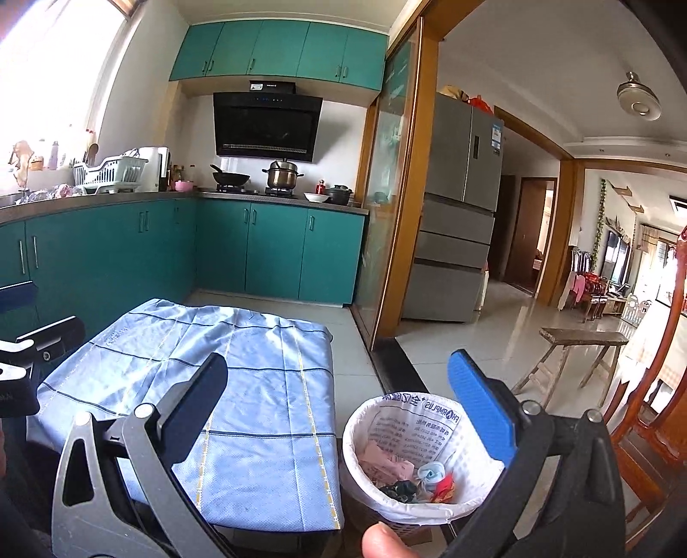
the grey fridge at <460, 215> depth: 1.83 m.
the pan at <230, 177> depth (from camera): 1.85 m.
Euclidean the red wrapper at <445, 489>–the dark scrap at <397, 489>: 0.14 m.
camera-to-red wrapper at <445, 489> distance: 0.36 m.
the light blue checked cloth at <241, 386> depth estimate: 0.41 m.
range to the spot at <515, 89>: 2.12 m.
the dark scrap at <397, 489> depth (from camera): 0.32 m.
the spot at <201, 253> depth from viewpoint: 1.82 m.
